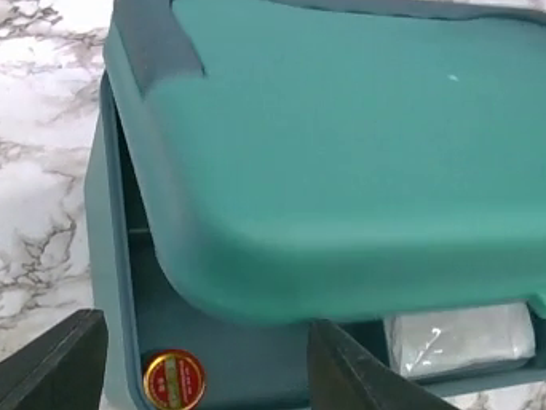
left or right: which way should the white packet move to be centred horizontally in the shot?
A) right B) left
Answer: B
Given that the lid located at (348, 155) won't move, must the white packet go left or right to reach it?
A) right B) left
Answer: B
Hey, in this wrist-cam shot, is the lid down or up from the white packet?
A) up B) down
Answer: A
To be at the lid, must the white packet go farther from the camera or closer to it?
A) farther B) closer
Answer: B
